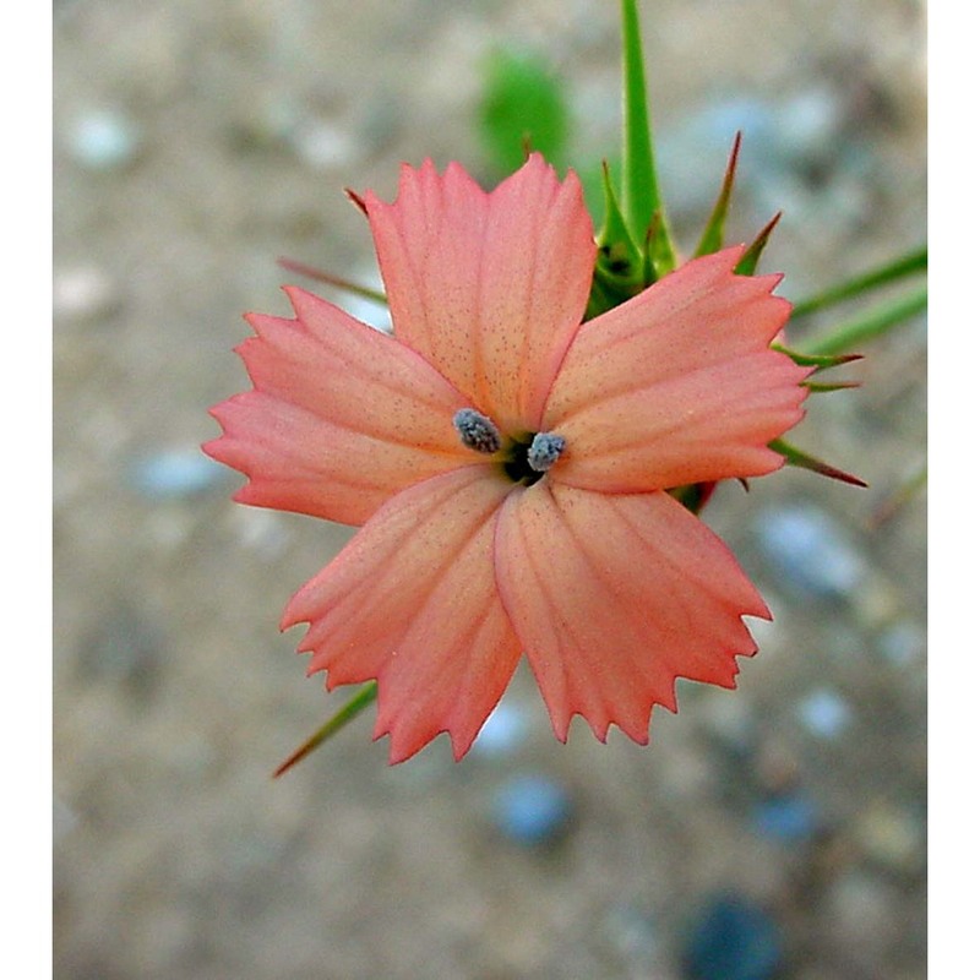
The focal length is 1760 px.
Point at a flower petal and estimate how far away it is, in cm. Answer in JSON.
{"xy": [418, 611], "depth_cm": 7.1}
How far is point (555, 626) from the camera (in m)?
0.069
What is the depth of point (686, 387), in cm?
6.8
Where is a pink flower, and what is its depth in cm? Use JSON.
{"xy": [513, 463], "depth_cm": 7.4}
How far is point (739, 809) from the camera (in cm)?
14.1
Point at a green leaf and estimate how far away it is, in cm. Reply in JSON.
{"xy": [866, 282], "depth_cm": 9.5}
